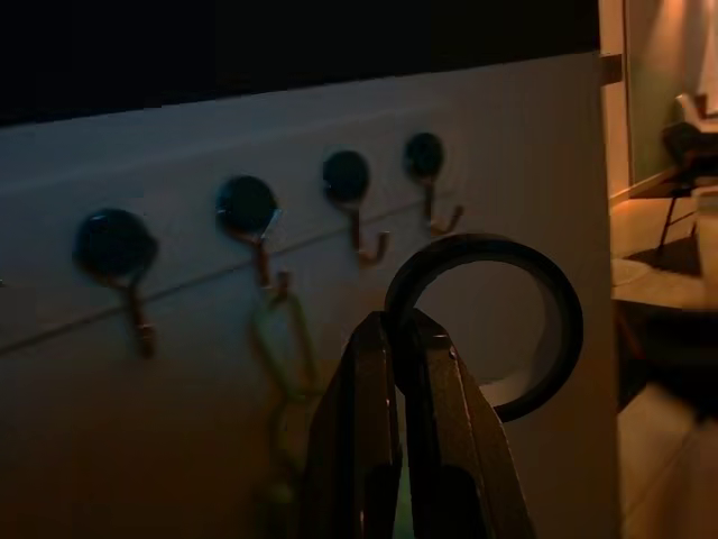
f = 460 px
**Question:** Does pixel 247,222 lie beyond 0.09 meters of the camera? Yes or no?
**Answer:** yes

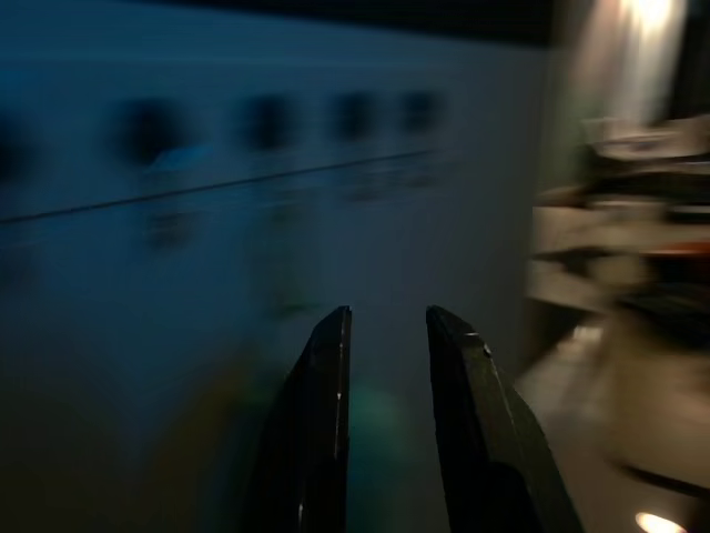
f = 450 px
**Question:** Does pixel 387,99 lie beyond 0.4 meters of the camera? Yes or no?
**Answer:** no

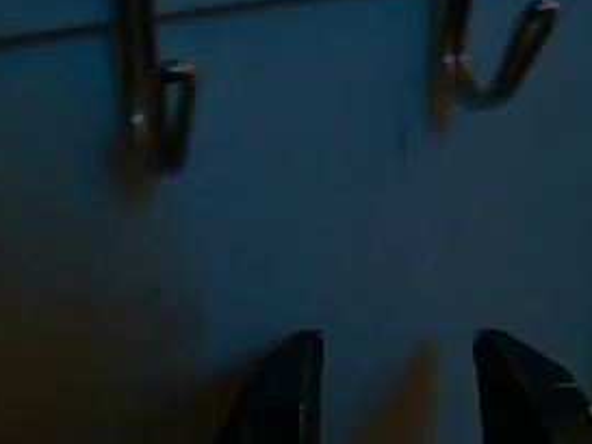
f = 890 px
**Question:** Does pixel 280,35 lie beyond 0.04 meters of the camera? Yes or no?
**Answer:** yes

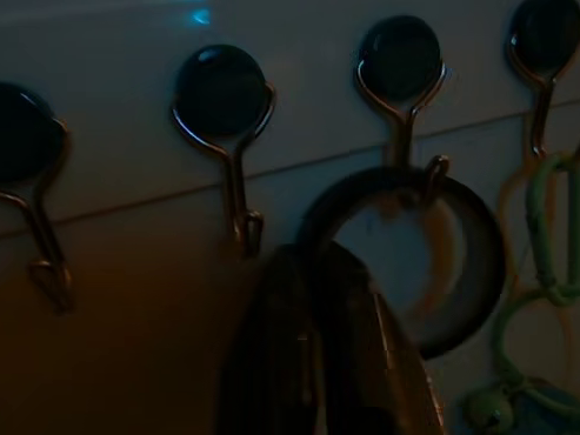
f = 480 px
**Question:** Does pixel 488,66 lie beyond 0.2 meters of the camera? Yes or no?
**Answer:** no

